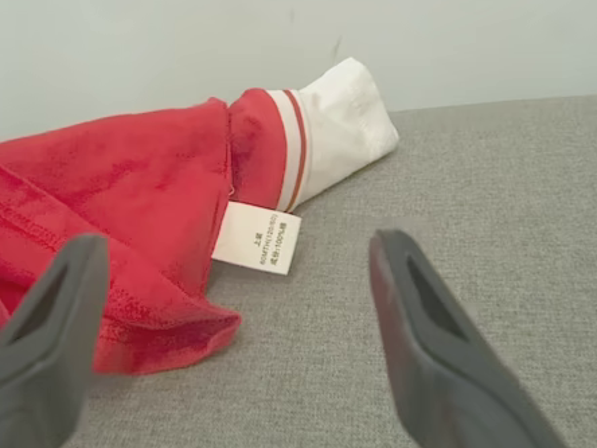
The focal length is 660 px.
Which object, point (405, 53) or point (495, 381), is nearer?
point (495, 381)

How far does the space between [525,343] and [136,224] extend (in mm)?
149

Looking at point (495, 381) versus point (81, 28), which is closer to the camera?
point (495, 381)

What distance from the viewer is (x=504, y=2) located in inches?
21.02

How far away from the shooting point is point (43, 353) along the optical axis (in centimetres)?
8.1

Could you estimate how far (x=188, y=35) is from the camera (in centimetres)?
59.1

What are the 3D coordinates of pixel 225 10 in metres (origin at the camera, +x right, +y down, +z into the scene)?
(-0.064, -0.187, 0.574)

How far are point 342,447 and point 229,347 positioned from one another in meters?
0.06

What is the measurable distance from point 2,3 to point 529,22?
471mm

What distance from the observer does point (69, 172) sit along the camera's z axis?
0.26 metres

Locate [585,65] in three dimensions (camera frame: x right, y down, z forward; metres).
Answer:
(0.234, -0.129, 0.546)

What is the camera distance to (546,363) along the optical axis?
0.712ft

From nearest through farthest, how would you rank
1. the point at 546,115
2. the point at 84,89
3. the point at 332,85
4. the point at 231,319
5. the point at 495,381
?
the point at 495,381
the point at 231,319
the point at 332,85
the point at 546,115
the point at 84,89

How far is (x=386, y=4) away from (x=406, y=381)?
508 mm

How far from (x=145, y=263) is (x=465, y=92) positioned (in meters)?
0.41

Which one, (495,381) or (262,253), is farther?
(262,253)

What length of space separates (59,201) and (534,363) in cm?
18.5

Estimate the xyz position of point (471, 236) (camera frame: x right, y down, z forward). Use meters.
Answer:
(0.073, 0.005, 0.282)

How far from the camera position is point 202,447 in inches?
8.22

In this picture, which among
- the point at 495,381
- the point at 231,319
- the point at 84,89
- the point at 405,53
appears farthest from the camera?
the point at 84,89

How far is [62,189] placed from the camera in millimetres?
261

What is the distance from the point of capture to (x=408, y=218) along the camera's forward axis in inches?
11.79

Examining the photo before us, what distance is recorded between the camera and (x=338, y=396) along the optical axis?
0.22m
